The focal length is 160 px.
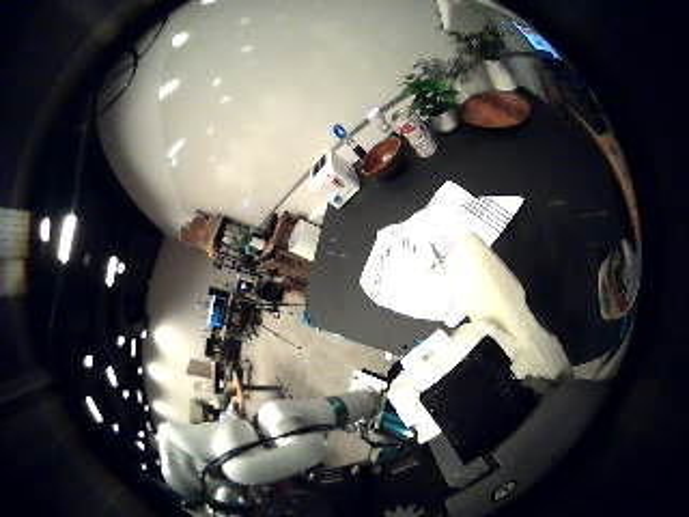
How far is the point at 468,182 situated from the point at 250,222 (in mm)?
2327

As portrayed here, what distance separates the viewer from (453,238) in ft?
1.024

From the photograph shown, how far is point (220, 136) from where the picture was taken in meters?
0.774

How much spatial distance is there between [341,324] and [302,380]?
192.8cm

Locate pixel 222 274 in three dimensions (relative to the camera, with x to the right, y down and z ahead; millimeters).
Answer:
(-4266, 667, 5003)

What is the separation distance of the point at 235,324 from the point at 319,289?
4783 millimetres

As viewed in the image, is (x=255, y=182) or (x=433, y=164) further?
(x=255, y=182)

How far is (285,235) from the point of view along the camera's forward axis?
4.863ft

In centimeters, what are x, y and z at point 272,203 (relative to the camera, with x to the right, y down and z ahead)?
(-70.1, -52.8, 152.1)

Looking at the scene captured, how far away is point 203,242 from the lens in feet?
5.650

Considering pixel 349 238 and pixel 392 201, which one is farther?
pixel 349 238

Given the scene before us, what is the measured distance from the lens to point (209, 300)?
4.493 m

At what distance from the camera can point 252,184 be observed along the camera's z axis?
1.262m

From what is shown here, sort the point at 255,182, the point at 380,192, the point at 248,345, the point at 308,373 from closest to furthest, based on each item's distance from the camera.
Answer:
the point at 380,192 < the point at 255,182 < the point at 308,373 < the point at 248,345

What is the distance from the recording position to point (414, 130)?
39.6 centimetres

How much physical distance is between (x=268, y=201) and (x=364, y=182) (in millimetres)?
1165

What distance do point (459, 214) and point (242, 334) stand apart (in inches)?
232.17

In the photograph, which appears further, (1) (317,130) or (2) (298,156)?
(2) (298,156)

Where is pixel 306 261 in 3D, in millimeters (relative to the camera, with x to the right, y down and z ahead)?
(-355, 58, 1616)

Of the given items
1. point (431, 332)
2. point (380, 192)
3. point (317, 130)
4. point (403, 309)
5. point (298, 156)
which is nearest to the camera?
point (431, 332)

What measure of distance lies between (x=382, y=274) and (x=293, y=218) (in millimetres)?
1297

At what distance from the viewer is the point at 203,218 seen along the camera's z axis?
1969 millimetres

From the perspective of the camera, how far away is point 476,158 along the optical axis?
328 mm
